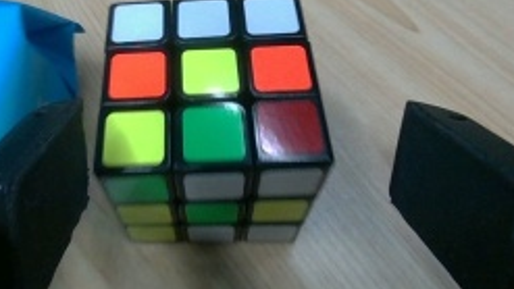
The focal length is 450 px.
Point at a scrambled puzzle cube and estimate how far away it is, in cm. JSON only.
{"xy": [213, 115], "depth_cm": 9.6}
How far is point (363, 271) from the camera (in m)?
0.14
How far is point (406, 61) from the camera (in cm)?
18.5
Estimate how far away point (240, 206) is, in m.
0.12
